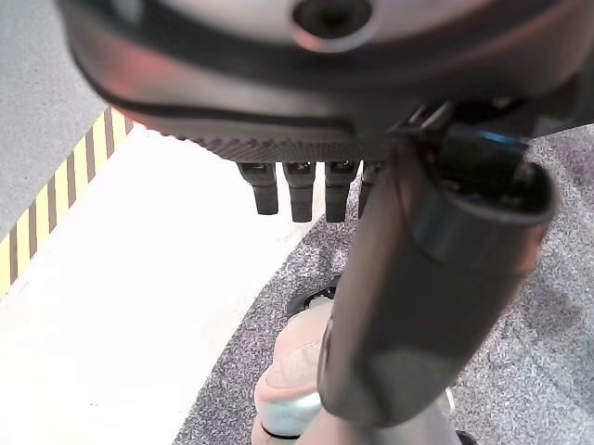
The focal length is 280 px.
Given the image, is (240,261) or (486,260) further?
(240,261)

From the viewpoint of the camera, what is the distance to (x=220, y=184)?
0.539 m

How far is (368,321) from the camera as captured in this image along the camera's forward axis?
0.077 meters

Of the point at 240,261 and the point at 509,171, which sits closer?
the point at 509,171

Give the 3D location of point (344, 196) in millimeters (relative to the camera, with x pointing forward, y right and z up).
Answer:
(162, 20, 22)

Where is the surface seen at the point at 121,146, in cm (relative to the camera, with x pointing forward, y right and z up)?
(57.1, -37.8, 17.6)

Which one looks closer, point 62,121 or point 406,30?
point 406,30

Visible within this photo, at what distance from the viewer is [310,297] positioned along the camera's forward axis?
0.480 meters

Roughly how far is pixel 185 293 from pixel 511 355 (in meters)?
0.559

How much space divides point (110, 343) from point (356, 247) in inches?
23.02

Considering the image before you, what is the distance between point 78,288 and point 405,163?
2.130ft

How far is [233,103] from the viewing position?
6.1cm

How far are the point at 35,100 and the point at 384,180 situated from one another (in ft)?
2.830

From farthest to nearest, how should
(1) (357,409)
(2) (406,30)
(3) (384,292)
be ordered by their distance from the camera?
(1) (357,409)
(3) (384,292)
(2) (406,30)

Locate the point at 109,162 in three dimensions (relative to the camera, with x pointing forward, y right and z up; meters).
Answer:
(0.562, -0.394, 0.141)

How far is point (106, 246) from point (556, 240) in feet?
2.639

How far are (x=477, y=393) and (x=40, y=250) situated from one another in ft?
2.690

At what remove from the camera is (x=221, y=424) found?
46.6 cm

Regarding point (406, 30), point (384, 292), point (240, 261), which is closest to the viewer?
point (406, 30)

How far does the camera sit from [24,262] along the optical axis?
543 mm

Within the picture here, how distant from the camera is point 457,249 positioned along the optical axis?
0.191 ft

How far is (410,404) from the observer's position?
0.090 meters

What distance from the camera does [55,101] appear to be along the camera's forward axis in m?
0.606
